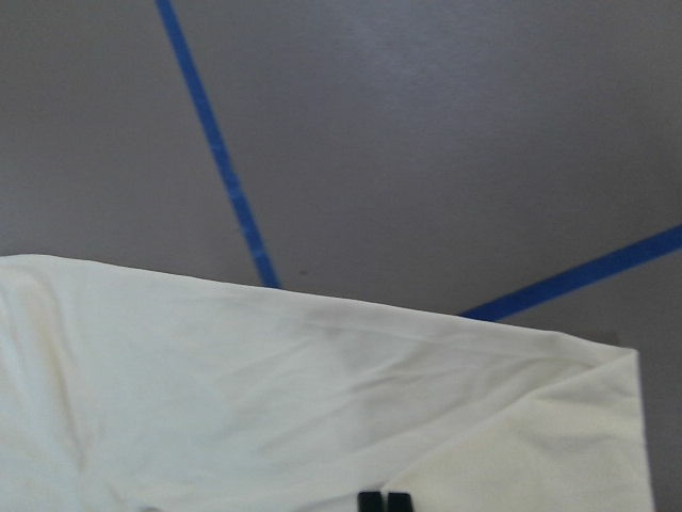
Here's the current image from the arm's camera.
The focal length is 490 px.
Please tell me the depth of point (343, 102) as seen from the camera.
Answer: 10.8 in
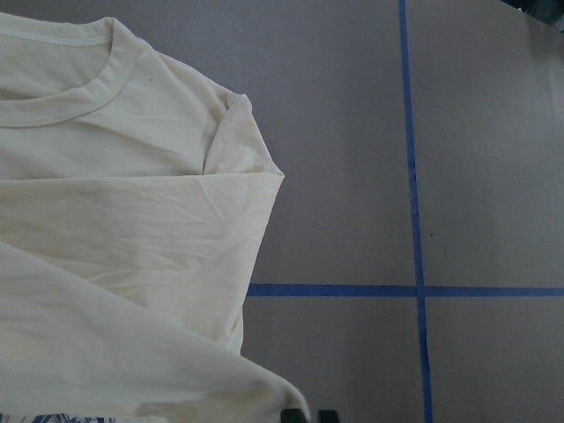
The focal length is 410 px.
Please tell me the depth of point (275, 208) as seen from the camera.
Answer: 13.5 in
